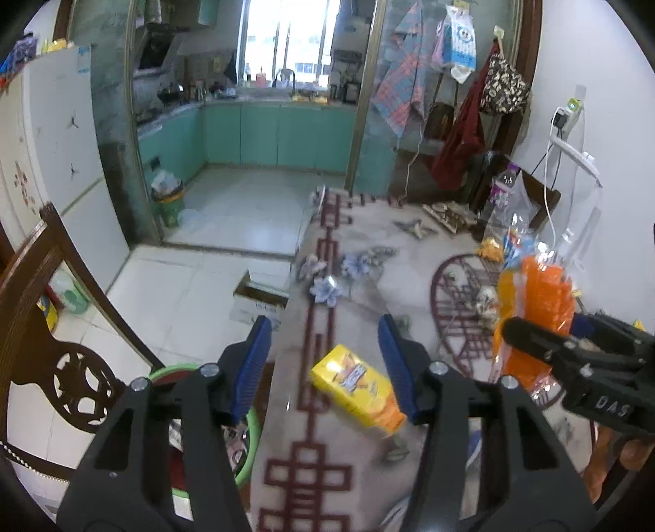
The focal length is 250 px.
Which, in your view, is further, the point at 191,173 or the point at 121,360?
the point at 191,173

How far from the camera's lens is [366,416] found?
9.57 inches

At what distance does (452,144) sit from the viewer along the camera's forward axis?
3.101ft

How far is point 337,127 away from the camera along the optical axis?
2263mm

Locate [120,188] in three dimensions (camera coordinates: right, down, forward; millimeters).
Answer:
(-1355, -447, 1203)

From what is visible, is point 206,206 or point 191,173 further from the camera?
point 191,173

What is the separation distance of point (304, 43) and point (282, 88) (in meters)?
0.676

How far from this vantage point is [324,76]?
7.858 ft

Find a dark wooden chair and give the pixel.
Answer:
[24,329]

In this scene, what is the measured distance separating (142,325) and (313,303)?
1.190 m

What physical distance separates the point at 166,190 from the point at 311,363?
174.3 cm

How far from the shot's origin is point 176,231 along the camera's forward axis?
163.5cm

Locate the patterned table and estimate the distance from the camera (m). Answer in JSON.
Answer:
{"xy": [369, 254], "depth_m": 0.528}

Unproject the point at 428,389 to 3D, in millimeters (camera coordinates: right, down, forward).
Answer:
(33, 43, 69)

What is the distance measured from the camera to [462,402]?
57 millimetres

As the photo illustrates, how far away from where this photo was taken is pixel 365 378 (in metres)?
0.278

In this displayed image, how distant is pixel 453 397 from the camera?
60mm

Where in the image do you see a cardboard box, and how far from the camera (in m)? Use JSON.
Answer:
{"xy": [258, 303], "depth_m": 1.071}

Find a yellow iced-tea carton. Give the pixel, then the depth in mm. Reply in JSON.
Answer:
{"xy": [356, 393], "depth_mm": 260}

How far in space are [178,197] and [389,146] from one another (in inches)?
57.02

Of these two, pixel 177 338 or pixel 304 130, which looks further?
pixel 304 130
